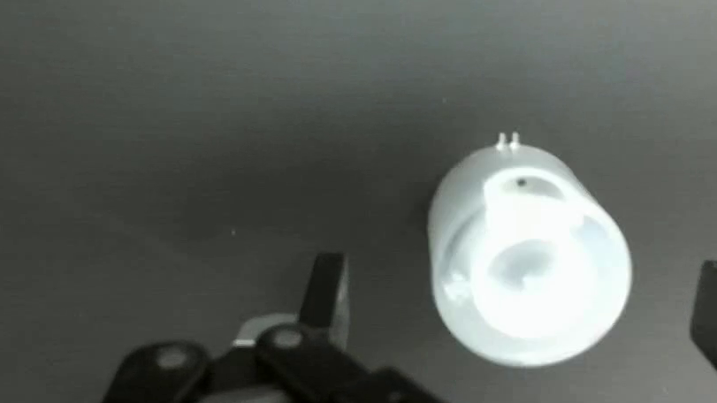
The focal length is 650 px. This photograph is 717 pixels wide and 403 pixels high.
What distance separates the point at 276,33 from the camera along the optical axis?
22.3 centimetres

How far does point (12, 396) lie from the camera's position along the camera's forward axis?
0.280m

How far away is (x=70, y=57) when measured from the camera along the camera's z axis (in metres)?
0.230

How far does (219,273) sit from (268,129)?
62mm

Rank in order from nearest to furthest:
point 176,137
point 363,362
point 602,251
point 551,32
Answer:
point 602,251
point 551,32
point 176,137
point 363,362

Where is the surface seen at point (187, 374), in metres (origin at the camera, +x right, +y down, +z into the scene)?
(-0.027, 0.027, 0.104)

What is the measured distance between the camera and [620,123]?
226mm

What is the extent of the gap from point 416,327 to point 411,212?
0.162 feet

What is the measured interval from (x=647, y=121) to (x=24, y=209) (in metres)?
0.231

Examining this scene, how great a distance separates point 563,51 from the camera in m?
0.219

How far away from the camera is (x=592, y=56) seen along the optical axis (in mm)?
219

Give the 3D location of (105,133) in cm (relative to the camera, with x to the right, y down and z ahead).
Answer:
(-9.0, -2.4, 23.9)

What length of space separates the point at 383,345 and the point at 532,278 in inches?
3.83

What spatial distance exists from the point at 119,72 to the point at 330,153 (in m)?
0.077

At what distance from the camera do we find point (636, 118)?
0.225 metres

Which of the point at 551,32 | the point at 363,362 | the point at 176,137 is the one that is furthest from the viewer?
the point at 363,362

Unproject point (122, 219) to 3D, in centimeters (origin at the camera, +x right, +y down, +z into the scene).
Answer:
(-8.8, 0.7, 25.0)

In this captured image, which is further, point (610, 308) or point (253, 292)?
point (253, 292)

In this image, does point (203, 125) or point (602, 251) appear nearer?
point (602, 251)

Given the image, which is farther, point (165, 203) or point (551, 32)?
point (165, 203)

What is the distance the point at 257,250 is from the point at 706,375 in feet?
0.626

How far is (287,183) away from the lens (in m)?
0.241

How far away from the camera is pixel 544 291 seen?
18.2 cm
